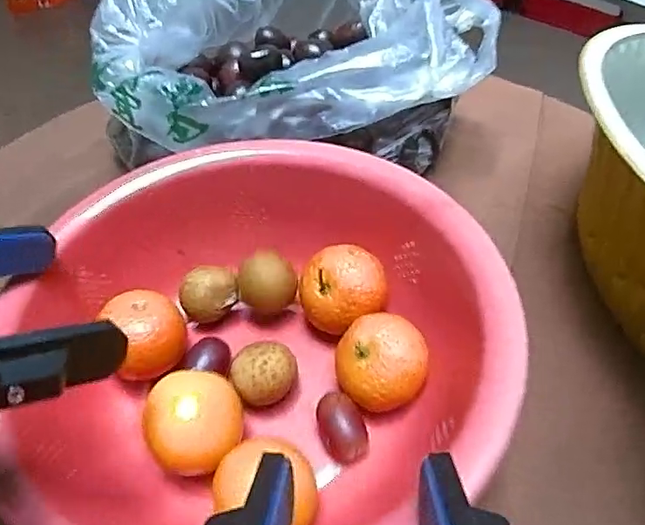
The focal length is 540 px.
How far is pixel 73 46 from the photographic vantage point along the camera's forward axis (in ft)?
6.014

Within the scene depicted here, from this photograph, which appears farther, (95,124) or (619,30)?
(95,124)

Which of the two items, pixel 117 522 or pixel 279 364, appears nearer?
pixel 117 522

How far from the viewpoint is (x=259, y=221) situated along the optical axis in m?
0.251

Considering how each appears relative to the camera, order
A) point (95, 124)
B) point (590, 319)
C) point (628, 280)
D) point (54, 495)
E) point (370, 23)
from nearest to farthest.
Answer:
point (54, 495)
point (628, 280)
point (590, 319)
point (370, 23)
point (95, 124)

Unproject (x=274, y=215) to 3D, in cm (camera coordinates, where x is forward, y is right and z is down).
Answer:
(24.9, -2.3, -2.2)

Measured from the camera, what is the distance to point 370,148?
282 mm

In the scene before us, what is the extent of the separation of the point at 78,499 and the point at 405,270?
15.5cm

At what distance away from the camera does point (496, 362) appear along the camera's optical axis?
6.23 inches

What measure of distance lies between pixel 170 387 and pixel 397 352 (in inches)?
3.30

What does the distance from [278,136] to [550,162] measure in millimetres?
184

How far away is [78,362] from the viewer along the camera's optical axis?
141 mm

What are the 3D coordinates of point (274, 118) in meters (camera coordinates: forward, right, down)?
(0.245, -0.023, -0.068)

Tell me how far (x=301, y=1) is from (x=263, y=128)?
0.181 m

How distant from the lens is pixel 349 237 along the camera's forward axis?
0.786 ft

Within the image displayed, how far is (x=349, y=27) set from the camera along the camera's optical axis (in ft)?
1.134

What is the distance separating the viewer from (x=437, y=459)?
0.367ft

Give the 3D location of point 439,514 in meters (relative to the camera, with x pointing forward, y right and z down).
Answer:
(0.093, 0.022, 0.048)

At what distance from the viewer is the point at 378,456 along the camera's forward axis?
190mm

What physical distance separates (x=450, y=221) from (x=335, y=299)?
2.20 inches

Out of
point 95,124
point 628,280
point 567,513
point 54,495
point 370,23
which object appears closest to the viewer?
point 54,495

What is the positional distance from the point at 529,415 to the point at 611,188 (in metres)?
0.107

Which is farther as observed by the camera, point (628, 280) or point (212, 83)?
point (212, 83)
